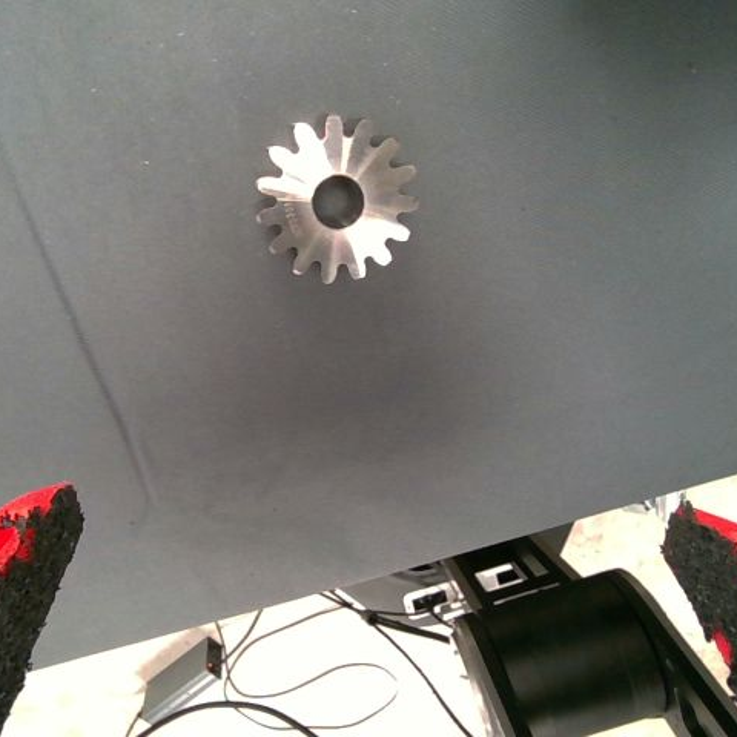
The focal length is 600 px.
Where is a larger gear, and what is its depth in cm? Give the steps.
Location: (338, 201)
Edges: (333, 115), (340, 266)
Size in the image = sqrt((340 - 333)^2 + (266 - 115)^2) = 151 px
Actual size ≈ 4.6 cm
Depth = focal length * actual size / size in the image = 600 * 4.6 / 151 = 18.3 cm
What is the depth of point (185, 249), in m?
0.220
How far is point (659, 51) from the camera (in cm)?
21.4
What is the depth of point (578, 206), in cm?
23.1
